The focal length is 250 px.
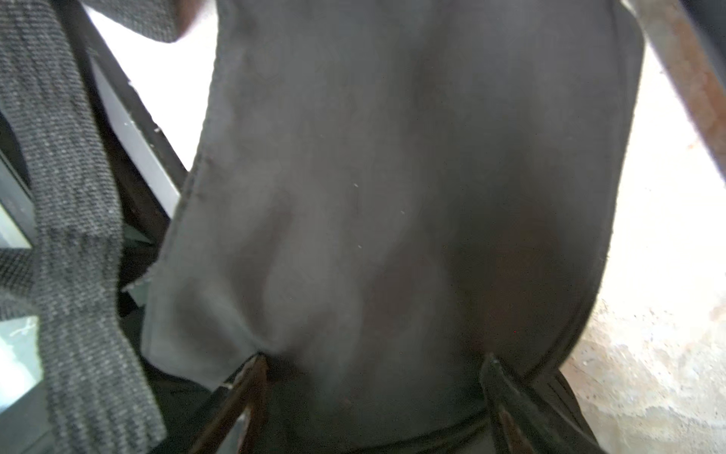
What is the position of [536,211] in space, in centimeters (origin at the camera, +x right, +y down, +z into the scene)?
(7.0, -0.5, 10.7)

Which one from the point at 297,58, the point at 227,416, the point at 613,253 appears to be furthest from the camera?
the point at 613,253

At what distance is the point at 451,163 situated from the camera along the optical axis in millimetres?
102

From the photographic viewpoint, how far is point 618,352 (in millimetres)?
126

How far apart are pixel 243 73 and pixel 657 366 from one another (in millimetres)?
230

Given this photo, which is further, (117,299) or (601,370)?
(601,370)

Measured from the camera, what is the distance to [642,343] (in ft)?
0.42

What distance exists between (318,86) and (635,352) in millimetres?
189

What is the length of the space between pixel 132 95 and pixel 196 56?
0.093ft

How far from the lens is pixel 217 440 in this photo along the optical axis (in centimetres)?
7.1

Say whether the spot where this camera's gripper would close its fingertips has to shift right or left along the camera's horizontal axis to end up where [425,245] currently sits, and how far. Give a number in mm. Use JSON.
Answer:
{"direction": "right", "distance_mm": 21}

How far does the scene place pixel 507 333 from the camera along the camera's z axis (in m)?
0.10

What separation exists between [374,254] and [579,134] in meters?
0.10

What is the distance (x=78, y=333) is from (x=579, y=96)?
0.20 metres

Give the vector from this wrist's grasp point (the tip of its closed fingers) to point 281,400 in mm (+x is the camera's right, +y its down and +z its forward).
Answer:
(-35, 14, 4)

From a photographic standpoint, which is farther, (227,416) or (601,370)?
(601,370)

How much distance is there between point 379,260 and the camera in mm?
99

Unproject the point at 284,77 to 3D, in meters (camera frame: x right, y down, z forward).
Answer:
(-0.032, -0.051, 0.095)

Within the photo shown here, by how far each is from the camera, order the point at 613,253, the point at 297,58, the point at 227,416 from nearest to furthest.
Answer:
1. the point at 227,416
2. the point at 297,58
3. the point at 613,253

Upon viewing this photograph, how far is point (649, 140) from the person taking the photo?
0.12 meters

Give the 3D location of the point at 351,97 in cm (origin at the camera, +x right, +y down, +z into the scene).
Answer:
(-0.7, -4.5, 9.6)

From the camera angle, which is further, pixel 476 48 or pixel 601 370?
pixel 601 370

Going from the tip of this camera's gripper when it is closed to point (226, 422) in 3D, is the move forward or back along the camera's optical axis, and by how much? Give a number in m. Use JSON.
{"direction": "back", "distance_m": 0.021}

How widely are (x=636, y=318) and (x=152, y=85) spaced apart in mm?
237

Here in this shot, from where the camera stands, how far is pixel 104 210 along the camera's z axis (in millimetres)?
95

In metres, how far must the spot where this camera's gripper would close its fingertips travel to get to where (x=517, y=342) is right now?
0.06

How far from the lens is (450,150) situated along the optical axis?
10.2 cm
